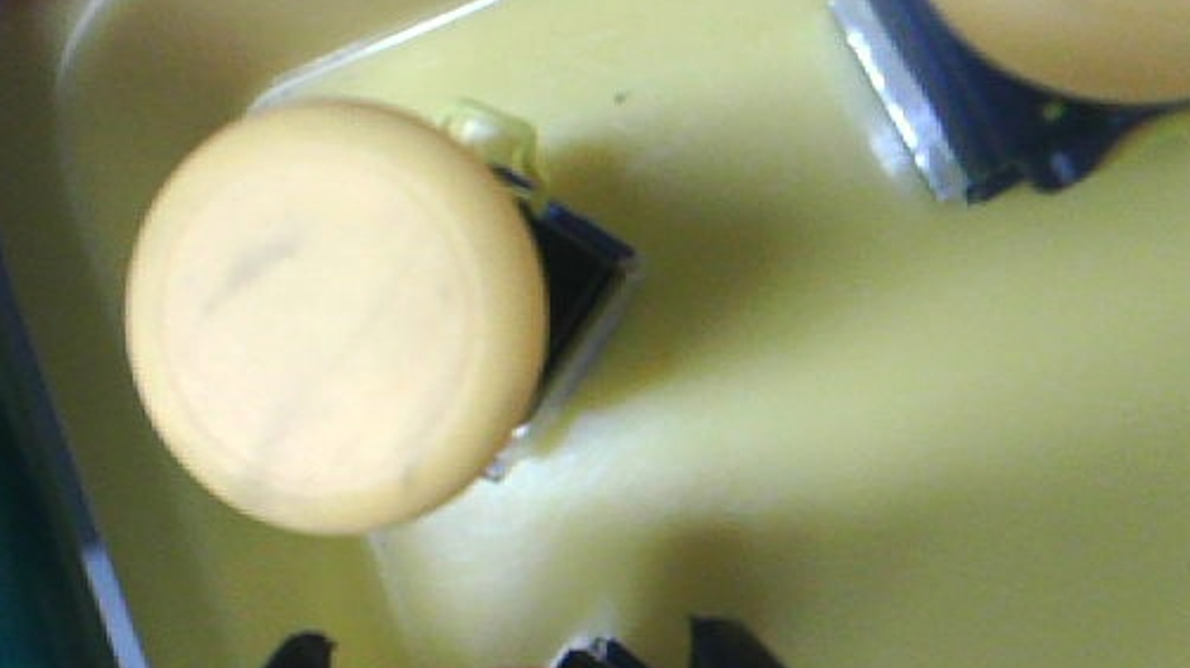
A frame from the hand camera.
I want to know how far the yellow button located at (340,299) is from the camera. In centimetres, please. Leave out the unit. 10.1
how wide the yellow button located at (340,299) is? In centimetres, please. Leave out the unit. 3.9
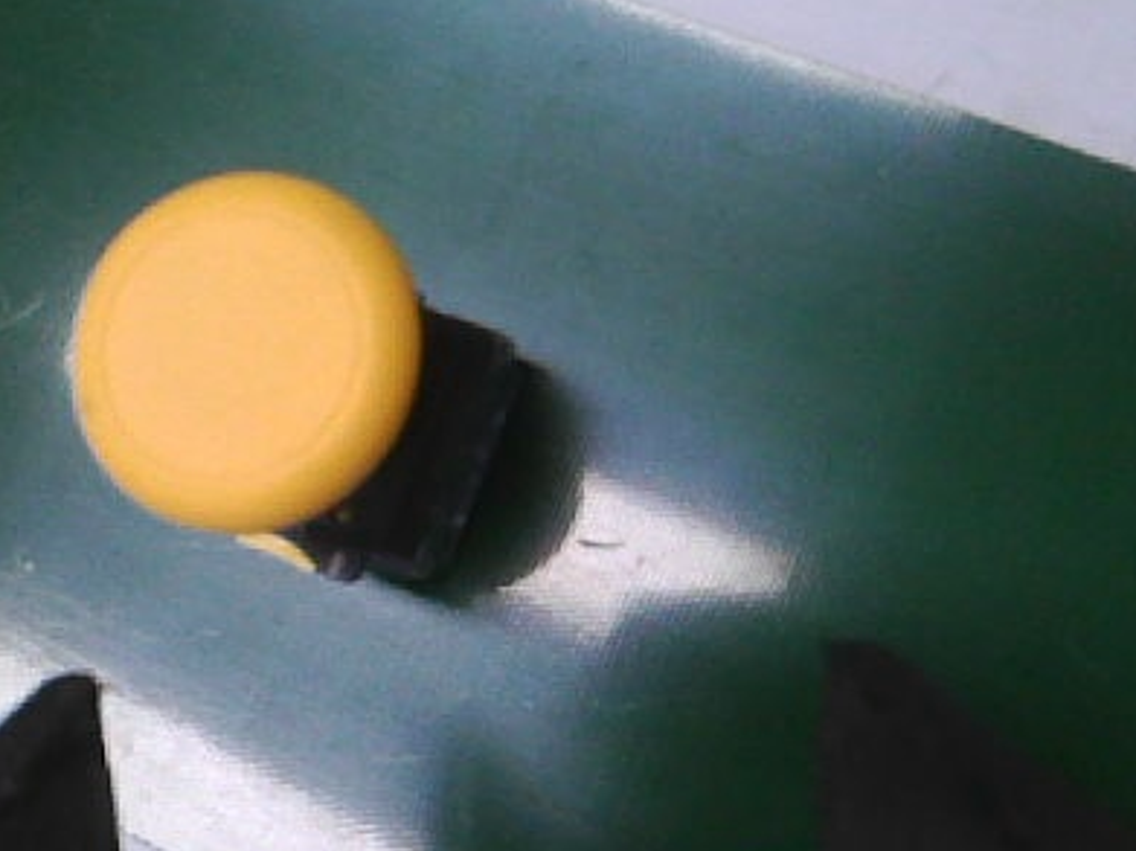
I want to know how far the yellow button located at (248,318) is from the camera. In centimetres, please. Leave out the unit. 15.0
